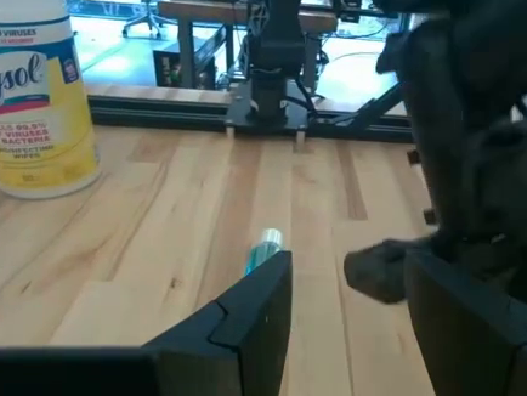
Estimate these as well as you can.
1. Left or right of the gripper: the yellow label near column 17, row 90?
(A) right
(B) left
B
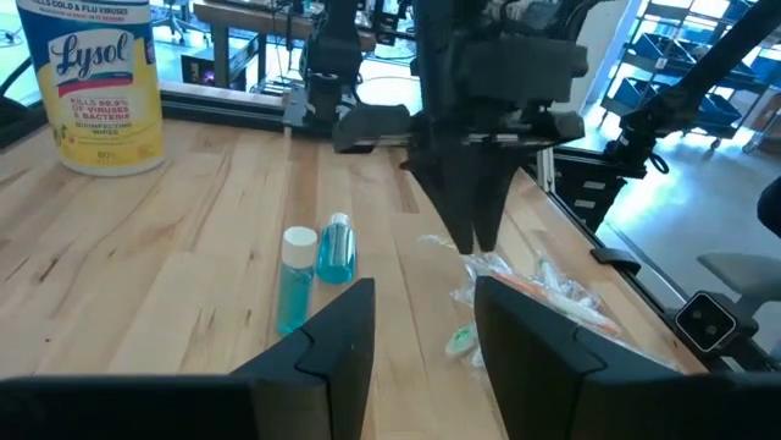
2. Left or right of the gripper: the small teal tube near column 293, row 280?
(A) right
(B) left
B
